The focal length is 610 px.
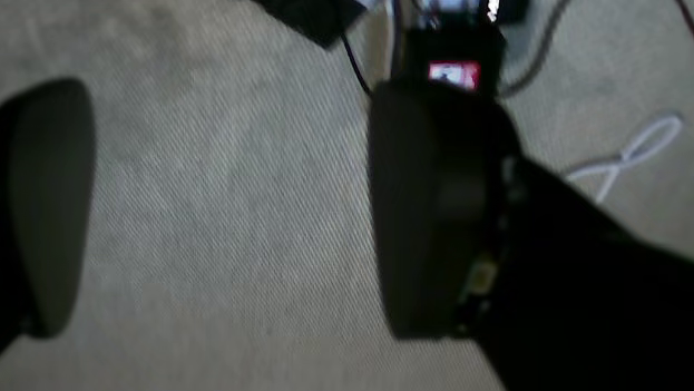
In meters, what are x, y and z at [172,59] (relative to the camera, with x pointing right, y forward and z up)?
(-0.182, 0.604, 0.141)

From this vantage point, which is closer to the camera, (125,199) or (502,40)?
(502,40)

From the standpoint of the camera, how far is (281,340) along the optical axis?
858mm

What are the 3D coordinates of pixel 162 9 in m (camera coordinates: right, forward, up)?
(-0.183, 0.571, 0.185)

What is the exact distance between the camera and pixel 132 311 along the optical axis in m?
0.819

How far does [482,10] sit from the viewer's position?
0.492 meters

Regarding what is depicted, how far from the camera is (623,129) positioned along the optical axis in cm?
71.9

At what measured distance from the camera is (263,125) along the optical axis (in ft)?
2.165

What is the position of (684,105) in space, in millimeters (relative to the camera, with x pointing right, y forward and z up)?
(353, 708, 98)

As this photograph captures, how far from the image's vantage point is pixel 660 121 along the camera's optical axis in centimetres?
71.6

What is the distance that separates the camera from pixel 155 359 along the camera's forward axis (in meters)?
0.875

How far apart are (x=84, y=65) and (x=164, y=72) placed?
0.281 ft

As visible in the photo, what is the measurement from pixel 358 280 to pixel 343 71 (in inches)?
11.58

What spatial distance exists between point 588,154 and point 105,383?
2.450 ft

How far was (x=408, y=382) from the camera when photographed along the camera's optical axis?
3.024ft

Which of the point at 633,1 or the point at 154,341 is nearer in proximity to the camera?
the point at 633,1

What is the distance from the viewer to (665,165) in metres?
0.752

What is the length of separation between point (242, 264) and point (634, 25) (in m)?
0.508

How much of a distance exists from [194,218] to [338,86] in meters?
0.246

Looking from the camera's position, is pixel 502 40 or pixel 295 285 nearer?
pixel 502 40

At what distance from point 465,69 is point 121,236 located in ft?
1.538
